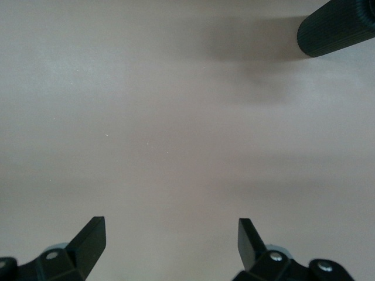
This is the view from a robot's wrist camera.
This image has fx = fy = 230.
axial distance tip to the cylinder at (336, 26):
247 mm
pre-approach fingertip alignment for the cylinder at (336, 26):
266 mm to the right and 230 mm up
